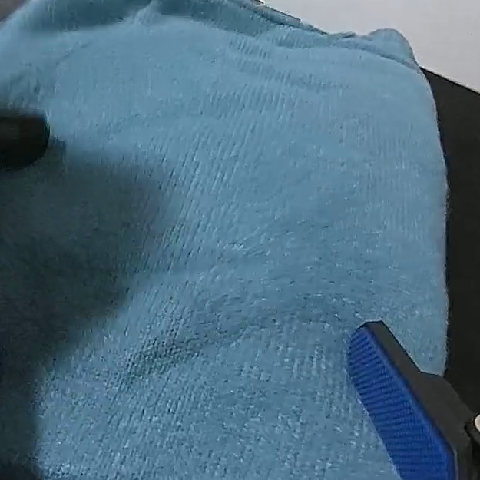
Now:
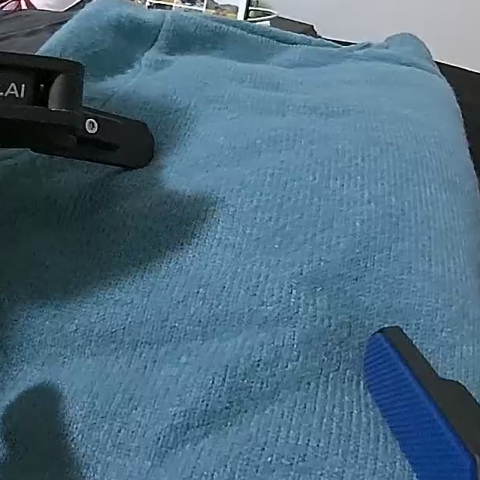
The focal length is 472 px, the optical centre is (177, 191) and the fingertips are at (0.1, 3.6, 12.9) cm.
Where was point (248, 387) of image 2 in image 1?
[215, 320]
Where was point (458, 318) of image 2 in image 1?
[421, 281]
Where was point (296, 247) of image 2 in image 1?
[271, 195]
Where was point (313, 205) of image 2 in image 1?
[290, 161]
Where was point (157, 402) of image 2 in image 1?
[128, 329]
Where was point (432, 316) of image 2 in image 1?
[399, 273]
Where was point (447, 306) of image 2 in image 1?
[412, 267]
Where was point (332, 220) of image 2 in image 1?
[307, 175]
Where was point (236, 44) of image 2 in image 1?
[228, 16]
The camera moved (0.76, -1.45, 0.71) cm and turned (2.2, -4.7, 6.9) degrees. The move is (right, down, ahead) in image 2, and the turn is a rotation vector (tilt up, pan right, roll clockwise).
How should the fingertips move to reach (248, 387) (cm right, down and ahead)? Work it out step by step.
Same point in image 1: (215, 320)
Lens distortion: too large to triangulate
Estimated depth ≈ 11.4 cm
Right of the camera ≈ 1.8 cm
Down from the camera ≈ 5.1 cm
Offset = (right, down, depth) - fingertips = (1.8, 5.1, 11.4) - (0.1, 3.6, 12.9) = (1.7, 1.5, -1.5) cm
Between the fingers? yes
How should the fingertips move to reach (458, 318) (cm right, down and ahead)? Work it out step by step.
Same point in image 1: (421, 281)
Lens distortion: too large to triangulate
Estimated depth ≈ 12.0 cm
Right of the camera ≈ 8.4 cm
Down from the camera ≈ 3.8 cm
Offset = (right, down, depth) - fingertips = (8.4, 3.8, 12.0) - (0.1, 3.6, 12.9) = (8.3, 0.2, -0.9) cm
Between the fingers? no
